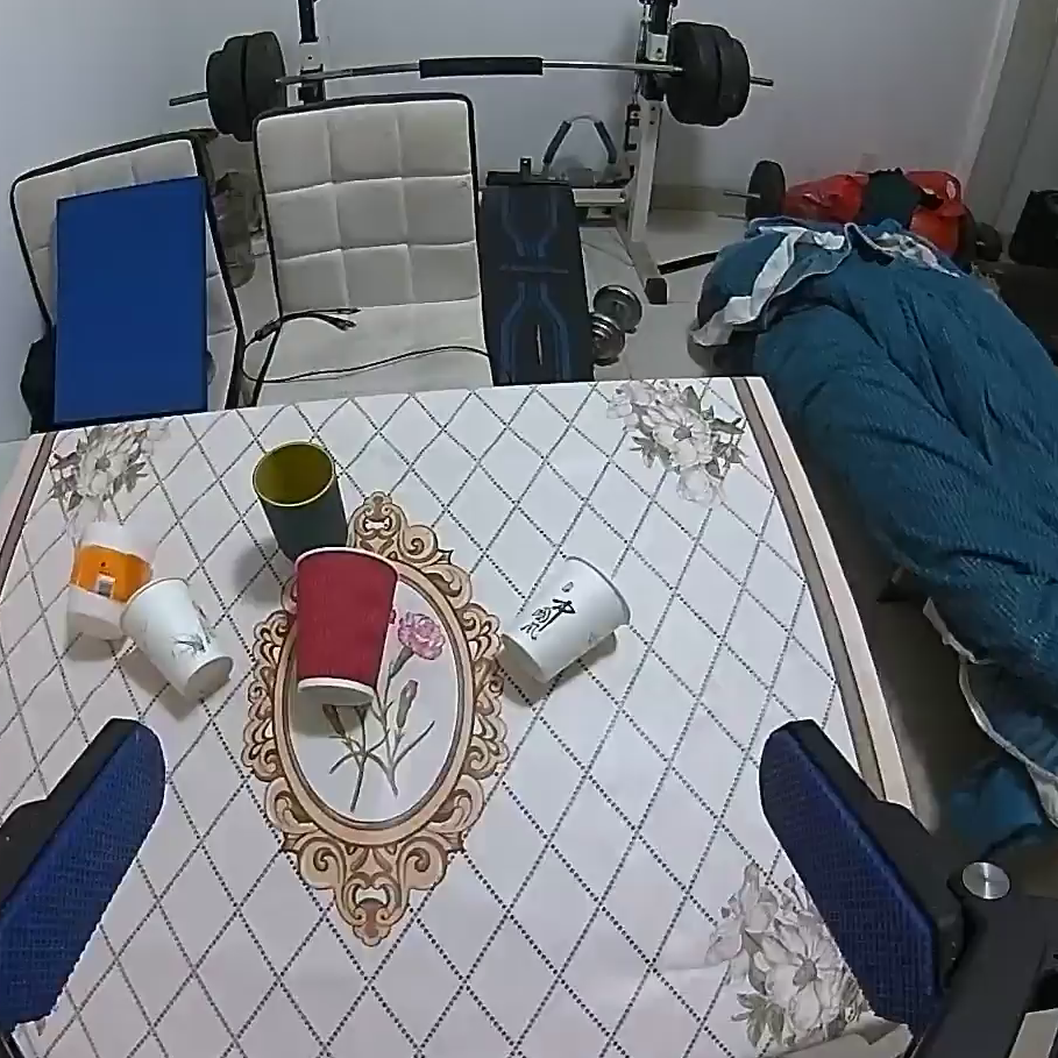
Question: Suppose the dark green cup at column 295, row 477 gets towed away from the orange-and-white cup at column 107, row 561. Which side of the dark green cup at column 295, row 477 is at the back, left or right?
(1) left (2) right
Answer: (1)

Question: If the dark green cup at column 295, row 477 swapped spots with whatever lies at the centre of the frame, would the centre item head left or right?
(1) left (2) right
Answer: (1)

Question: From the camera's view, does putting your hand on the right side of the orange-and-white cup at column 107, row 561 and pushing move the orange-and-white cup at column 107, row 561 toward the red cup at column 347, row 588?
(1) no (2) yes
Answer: (1)

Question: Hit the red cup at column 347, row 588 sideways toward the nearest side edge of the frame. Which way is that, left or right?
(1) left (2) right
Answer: (1)

